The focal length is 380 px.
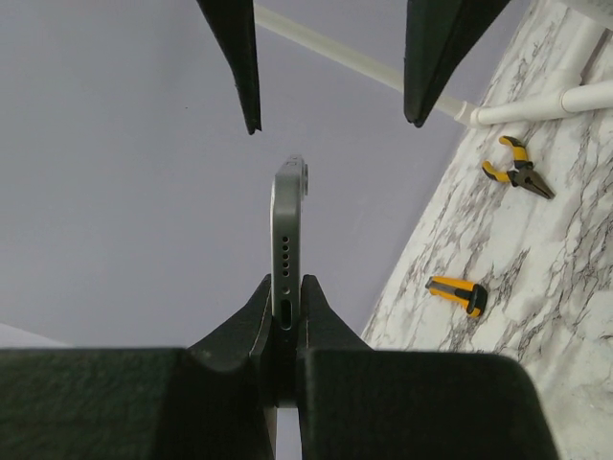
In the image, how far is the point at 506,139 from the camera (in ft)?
1.65

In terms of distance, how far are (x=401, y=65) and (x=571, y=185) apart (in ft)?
1.31

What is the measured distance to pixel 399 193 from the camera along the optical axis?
0.74 metres

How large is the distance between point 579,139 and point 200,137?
58.8 cm

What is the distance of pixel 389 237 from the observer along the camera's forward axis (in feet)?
2.51

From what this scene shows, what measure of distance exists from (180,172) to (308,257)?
0.30 meters

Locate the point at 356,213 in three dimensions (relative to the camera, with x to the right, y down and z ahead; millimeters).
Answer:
(94, -43, 749)

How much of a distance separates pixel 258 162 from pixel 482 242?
42.4cm

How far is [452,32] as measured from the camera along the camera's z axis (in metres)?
0.12

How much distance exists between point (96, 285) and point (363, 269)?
0.57 metres

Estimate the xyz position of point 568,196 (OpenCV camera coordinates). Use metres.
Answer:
(0.263, -0.038, 0.377)

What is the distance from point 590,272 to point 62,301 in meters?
0.92

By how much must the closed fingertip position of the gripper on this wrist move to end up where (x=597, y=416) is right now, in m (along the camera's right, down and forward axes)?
(0.215, 0.113, 0.120)

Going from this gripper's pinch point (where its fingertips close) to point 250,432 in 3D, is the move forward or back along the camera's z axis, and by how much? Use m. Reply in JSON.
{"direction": "back", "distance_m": 0.087}

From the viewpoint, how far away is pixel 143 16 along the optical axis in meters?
0.65

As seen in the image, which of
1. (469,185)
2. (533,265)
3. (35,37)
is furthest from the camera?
(35,37)

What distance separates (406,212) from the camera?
0.75 meters

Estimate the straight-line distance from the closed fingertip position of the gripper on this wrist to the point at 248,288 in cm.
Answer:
66.5

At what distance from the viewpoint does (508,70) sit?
61.1 centimetres

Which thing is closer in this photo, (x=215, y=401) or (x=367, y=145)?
(x=215, y=401)

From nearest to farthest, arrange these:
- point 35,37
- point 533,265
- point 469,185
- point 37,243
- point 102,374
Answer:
point 102,374, point 533,265, point 469,185, point 35,37, point 37,243

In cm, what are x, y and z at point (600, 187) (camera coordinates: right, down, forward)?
(26.8, -4.4, 34.3)

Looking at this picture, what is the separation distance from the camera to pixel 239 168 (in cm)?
72.3

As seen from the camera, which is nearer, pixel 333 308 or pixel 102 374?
pixel 102 374

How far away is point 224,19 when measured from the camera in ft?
0.37

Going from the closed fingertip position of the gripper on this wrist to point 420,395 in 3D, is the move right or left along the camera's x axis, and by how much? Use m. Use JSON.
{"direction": "right", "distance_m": 0.016}

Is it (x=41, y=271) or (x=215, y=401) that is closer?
(x=215, y=401)
